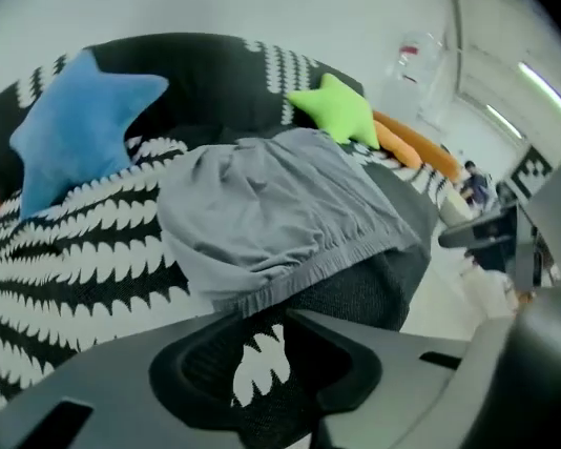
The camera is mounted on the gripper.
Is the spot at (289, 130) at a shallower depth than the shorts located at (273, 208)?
no
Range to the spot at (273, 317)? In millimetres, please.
about 126 millimetres
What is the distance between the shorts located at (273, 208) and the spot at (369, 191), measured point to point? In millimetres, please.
about 190 millimetres
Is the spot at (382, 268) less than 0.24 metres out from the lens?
yes
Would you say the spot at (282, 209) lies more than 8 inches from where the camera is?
no
